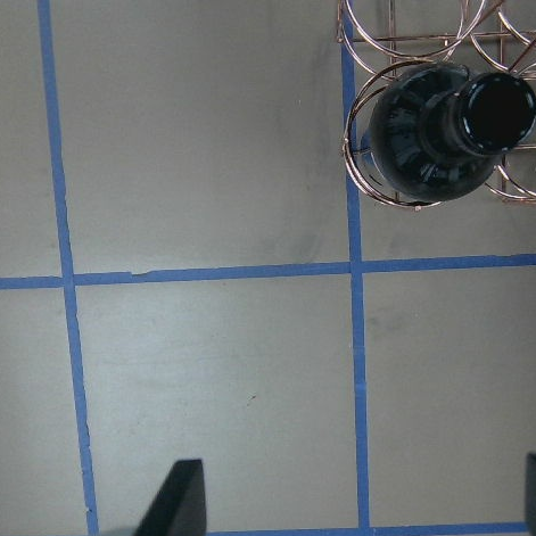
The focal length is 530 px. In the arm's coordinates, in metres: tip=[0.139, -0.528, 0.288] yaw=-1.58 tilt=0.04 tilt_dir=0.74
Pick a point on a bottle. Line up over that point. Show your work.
Bottle: at (445, 122)
Where the gripper would land: (347, 320)
Gap right in the picture ≈ 0.036 m
Gap up in the picture ≈ 0.114 m
Picture right, in the arm's axes = (cos(yaw), sin(yaw)) = (cos(-1.58), sin(-1.58)) = (-0.009, -1.000)
Picture up, in the arm's axes = (-sin(yaw), cos(yaw)) = (1.000, -0.009)
Move = gap right × picture right + gap up × picture up = 0.036 × (-0.009, -1.000) + 0.114 × (1.000, -0.009) = (0.114, -0.037) m
Target = tip + move = (0.139, -0.528) + (0.114, -0.037) = (0.253, -0.565) m
Length of the move = √(0.114² + (-0.037)²) = 0.120 m
Lined up to begin with (within 0.02 m)? 0.120 ≥ 0.02, so no
